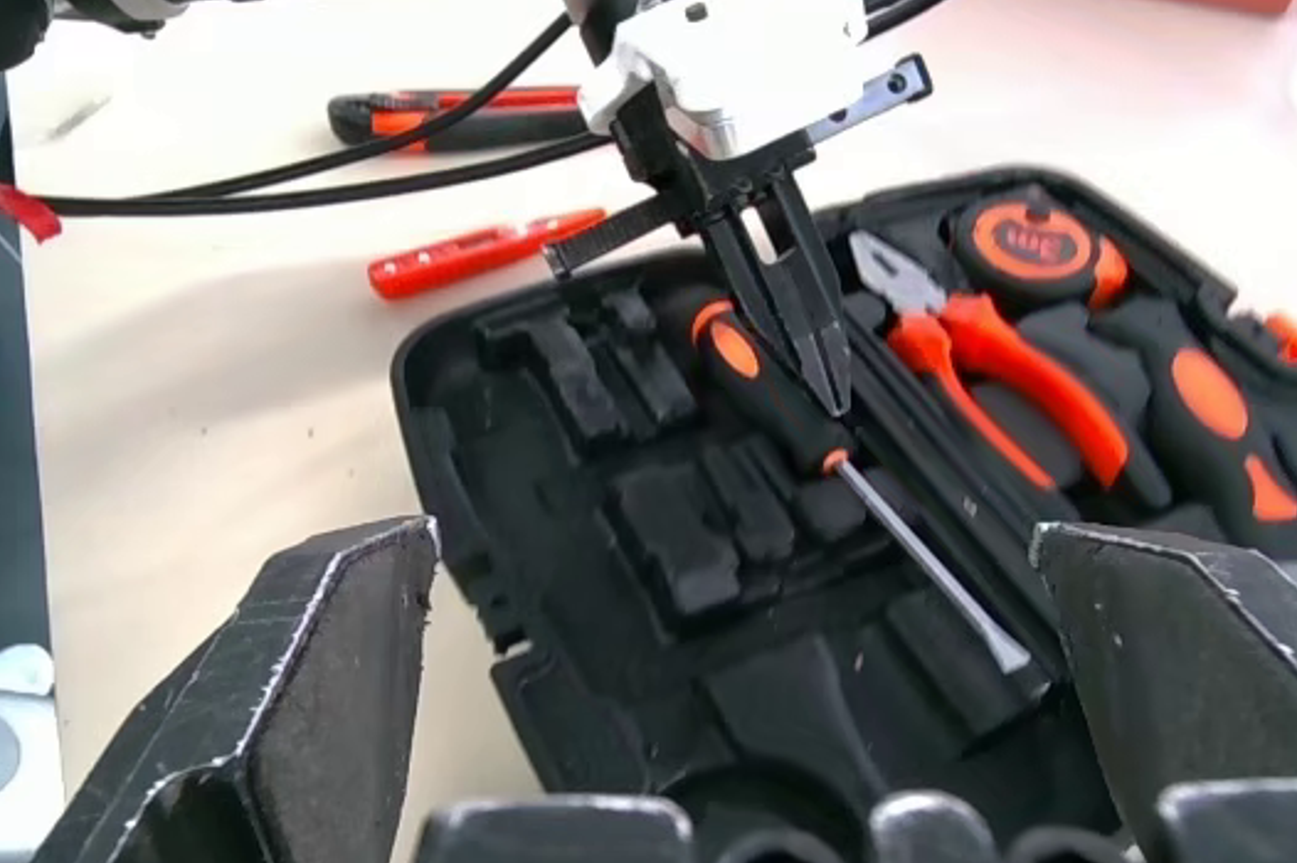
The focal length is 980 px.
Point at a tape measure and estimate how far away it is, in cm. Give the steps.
Location: (1022, 247)
Endpoints: (968, 209), (1100, 305)
Span in the image = √((1100 − 968)² + (305 − 209)²) = 163 px
Physical span ≈ 6.3 cm
Distance = focal length × physical span / span in the image = 980 × 6.3 / 163 = 37.9 cm
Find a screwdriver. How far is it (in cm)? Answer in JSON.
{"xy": [748, 376], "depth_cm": 32.1}
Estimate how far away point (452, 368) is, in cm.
33.2
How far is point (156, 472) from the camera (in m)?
0.325
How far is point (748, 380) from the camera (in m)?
0.319
